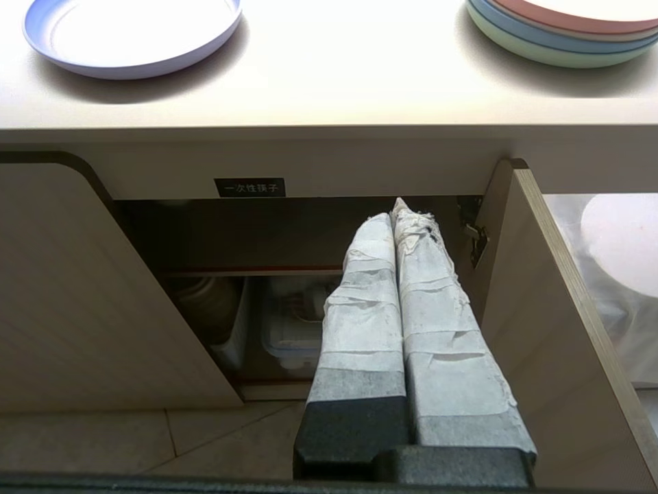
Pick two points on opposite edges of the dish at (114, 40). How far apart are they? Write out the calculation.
Physical size: about 17.0 cm
Opposite edges: (26, 40), (227, 40)
Size in pixels = 227 - 26 = 201 px
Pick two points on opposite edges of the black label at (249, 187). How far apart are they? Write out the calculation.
Physical size: about 6.7 cm
Opposite edges: (216, 187), (285, 187)
Size in pixels = 285 - 216 = 69 px
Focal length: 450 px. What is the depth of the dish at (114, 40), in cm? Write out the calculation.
Distance = focal length * physical size / size in pixels = 450 * 17.0 / 201 = 38.1 cm
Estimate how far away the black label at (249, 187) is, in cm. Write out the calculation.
Distance = focal length * physical size / size in pixels = 450 * 6.7 / 69 = 43.7 cm
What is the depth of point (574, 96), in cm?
39.0
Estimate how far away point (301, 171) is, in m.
0.42
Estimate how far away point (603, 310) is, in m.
0.78
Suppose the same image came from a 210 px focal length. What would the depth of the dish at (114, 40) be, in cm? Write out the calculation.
Distance = focal length * physical size / size in pixels = 210 * 17.0 / 201 = 17.8 cm
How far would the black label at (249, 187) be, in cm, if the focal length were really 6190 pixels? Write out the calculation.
Distance = focal length * physical size / size in pixels = 6190 * 6.7 / 69 = 601.1 cm
